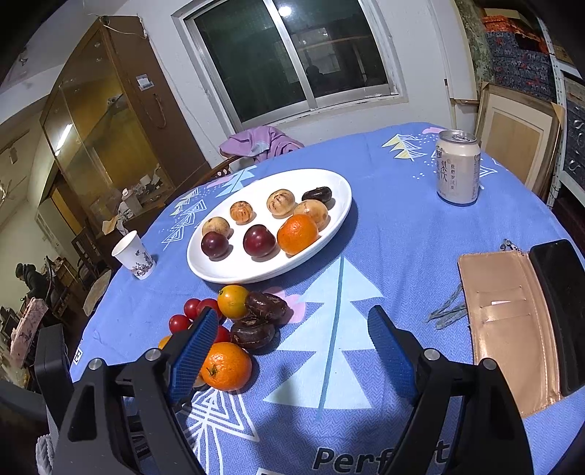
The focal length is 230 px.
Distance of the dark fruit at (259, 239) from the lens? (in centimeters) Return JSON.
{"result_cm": 26.2}
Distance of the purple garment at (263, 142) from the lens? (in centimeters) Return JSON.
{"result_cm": 102.7}
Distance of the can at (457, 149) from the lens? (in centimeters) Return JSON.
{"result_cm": 19.3}
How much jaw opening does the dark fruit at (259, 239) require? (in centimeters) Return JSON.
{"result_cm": 3.8}
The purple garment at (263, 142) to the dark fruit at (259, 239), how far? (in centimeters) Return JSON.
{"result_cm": 93.3}
